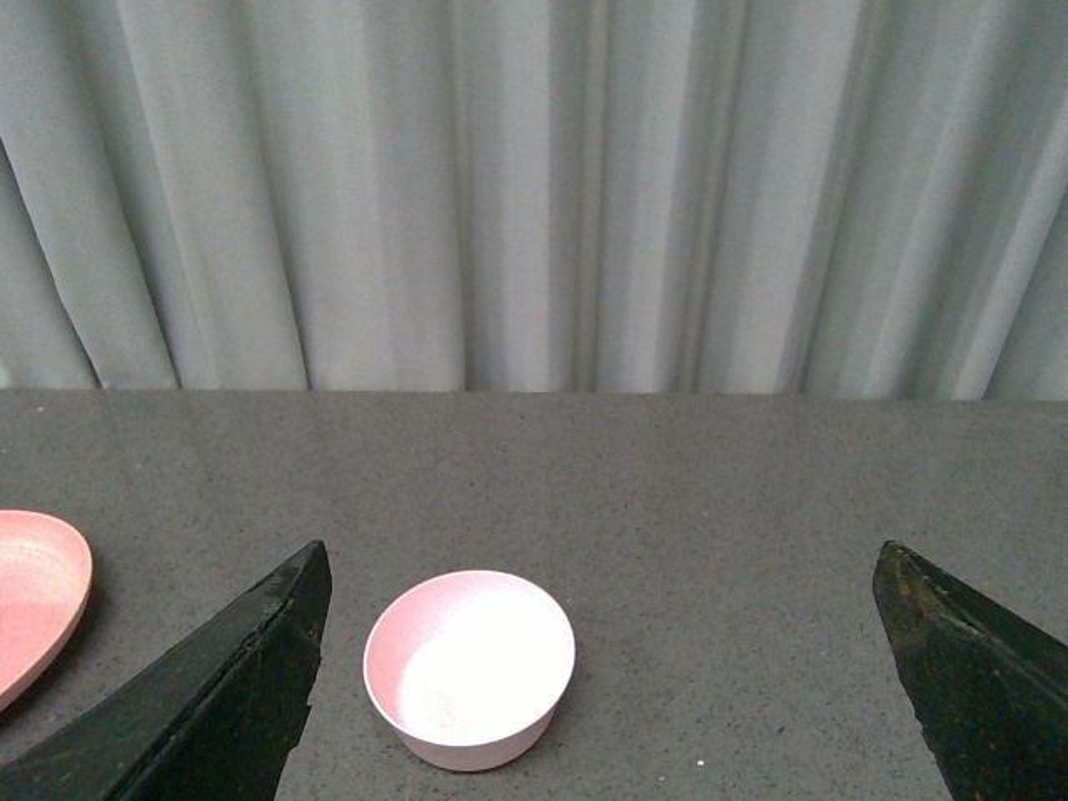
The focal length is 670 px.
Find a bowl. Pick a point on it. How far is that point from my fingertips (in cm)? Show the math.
Where the fingertips would meet: at (586, 557), depth ≈ 10.0 cm
Bowl: at (469, 670), depth ≈ 42.7 cm
Ahead = object depth − fingertip depth = 42.7 − 10.0 = 32.7 cm
Right of the fingertips ≈ -5.0 cm
Down from the fingertips ≈ 14.6 cm
Total distance = √(ahead² + right² + down²) = √(32.7² + (-5.0)² + 14.6²) = 36.2 cm
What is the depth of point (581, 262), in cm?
70.3
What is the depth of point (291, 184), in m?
0.644
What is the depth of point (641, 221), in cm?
67.1
